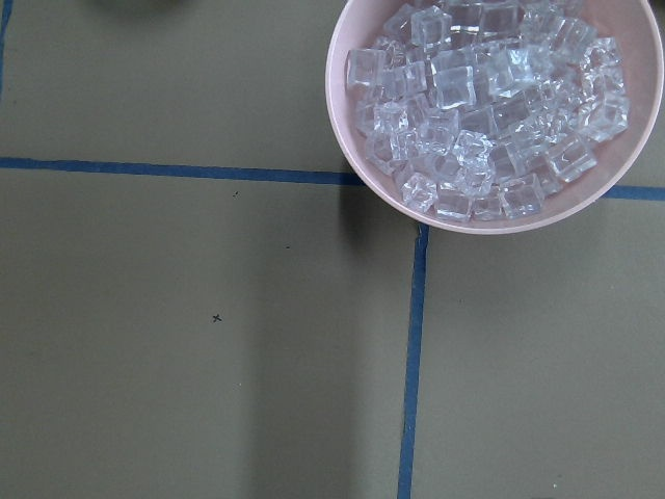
the surface at 398,310 z-depth = 39.2 cm
which farther the surface at 145,42 vs the surface at 619,370 = The surface at 145,42
dist the surface at 542,78 to the surface at 619,370 = 22.7 cm
